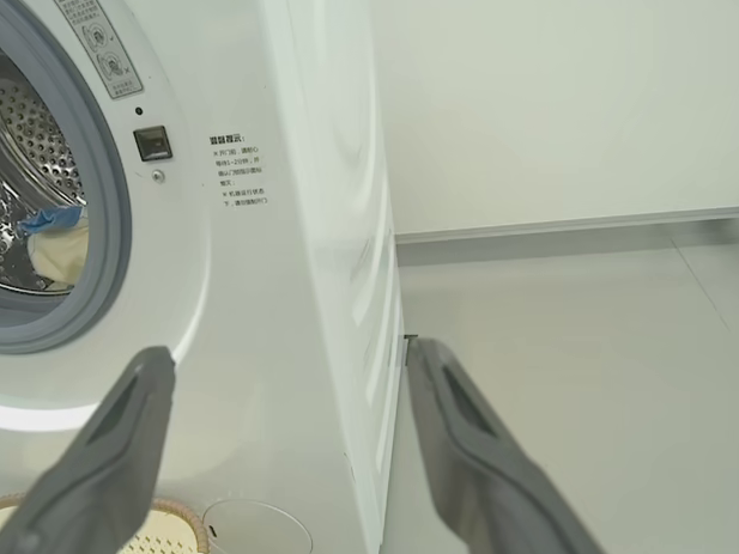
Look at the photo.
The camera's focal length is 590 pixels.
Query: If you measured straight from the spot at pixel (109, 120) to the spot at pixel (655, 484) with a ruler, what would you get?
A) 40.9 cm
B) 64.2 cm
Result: B
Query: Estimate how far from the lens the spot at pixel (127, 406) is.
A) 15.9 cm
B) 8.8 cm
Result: B
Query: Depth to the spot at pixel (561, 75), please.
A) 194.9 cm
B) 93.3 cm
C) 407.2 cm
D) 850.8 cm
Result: B
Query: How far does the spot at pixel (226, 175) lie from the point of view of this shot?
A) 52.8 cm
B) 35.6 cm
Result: B
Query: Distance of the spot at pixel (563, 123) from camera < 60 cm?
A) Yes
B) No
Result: B
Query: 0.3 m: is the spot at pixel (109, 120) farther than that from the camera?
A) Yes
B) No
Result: A
